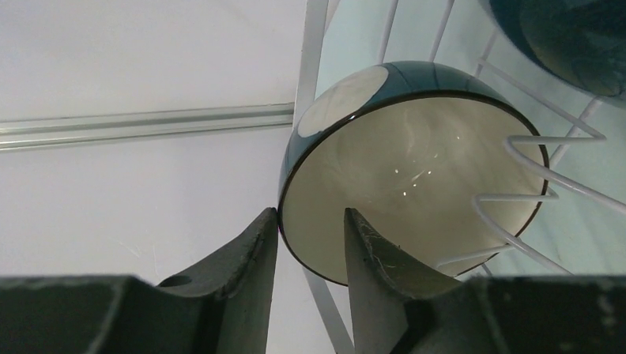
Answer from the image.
| distance camera to the teal bowl located at column 407, row 179 (cm) | 16 |
| lens-to-pixel column 152, row 152 distance (cm) | 50 |
| the teal bowl located at column 407, row 179 → pixel column 459, row 25 length (cm) | 12 |
| viewer distance to pixel column 247, row 257 (cm) | 9 |
| pixel column 269, row 258 distance from viewpoint (cm) | 9 |
